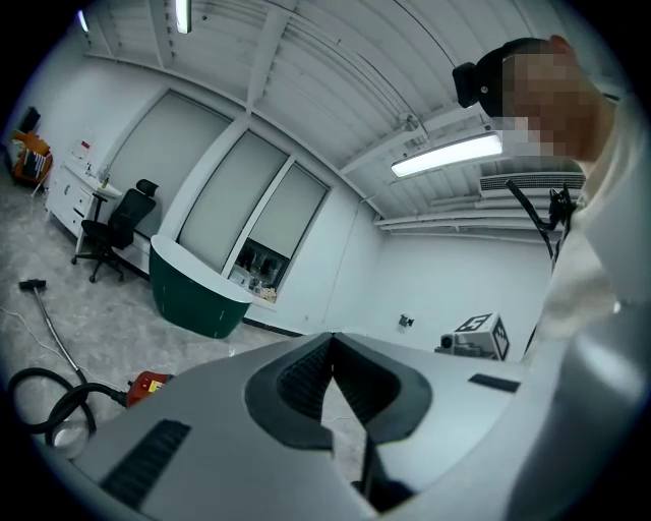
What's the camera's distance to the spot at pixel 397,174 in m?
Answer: Roughly 1.64 m
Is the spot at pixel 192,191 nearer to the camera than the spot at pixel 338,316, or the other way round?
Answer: The spot at pixel 192,191
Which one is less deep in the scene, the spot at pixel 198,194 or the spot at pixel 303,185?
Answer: The spot at pixel 198,194
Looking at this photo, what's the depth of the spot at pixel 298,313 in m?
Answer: Roughly 2.36 m
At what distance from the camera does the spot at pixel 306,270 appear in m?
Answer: Roughly 2.37 m
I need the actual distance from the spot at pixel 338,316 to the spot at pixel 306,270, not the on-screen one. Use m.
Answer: Roughly 1.08 m
